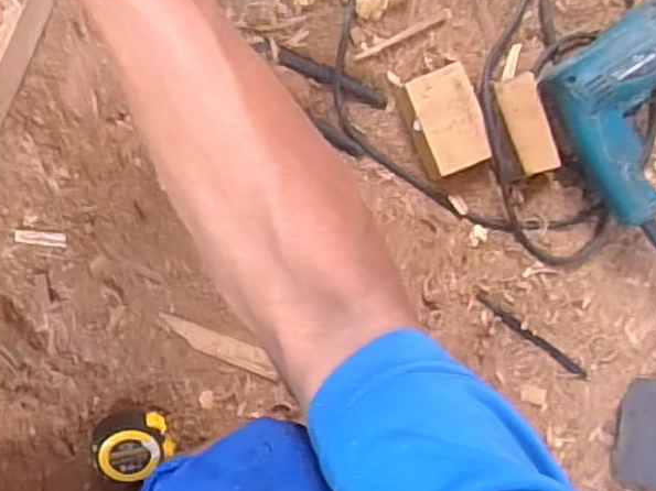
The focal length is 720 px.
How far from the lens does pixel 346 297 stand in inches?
11.92

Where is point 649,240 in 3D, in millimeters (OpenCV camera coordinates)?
(301, -3, 708)

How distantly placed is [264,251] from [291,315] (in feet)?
0.10

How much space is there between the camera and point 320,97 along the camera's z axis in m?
0.69

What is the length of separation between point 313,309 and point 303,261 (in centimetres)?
2.3

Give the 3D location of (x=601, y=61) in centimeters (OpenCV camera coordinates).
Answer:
(24.5, -16.6, 68.6)

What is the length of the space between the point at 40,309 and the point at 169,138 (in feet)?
1.26

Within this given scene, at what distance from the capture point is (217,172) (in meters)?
0.30

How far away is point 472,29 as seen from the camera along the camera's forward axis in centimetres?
73.6

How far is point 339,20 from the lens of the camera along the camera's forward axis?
0.69 meters

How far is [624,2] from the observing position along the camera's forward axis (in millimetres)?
752

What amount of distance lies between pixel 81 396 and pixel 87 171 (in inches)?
8.08

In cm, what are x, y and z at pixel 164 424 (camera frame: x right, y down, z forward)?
(-14.7, 16.0, 62.4)

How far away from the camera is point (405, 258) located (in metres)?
0.70

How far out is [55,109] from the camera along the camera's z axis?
633mm

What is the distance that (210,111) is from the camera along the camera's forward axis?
29.7cm

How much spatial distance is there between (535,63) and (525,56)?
12mm

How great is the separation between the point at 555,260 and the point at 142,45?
532 millimetres
